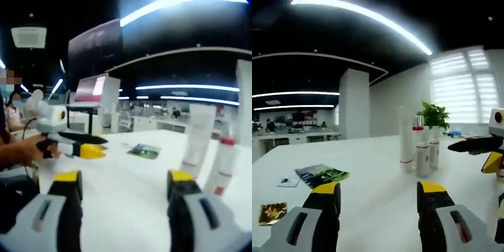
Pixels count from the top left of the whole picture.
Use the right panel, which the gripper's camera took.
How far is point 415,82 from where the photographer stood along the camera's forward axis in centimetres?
267.2

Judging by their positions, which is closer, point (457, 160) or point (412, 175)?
point (412, 175)

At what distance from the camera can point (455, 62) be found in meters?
1.779

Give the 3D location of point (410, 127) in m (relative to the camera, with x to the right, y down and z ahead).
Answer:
(0.091, 0.003, 0.298)

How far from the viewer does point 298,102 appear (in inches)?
173.59

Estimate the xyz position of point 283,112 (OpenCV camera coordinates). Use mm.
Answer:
(-4622, -753, 3985)

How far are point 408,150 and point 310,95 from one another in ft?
19.192

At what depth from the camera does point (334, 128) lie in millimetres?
4908

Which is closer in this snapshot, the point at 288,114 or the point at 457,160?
the point at 457,160

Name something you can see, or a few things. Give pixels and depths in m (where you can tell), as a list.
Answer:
- gold sachet (273, 212)
- white table (361, 157): 0.462 m
- potted plant (435, 115): 0.932 m
- red collar (418, 128): 0.333 m
- green packet (322, 174): 0.266 m
- tall white tube (406, 139): 0.289 m

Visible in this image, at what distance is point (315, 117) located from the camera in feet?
16.216

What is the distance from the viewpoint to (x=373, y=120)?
410.9 cm

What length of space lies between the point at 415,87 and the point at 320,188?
9.855 ft

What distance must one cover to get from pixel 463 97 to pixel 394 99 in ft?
6.582

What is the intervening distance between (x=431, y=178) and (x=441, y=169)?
0.244 feet

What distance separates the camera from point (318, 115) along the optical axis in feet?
16.493

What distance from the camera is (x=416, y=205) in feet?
0.480

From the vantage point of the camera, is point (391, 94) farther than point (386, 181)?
Yes
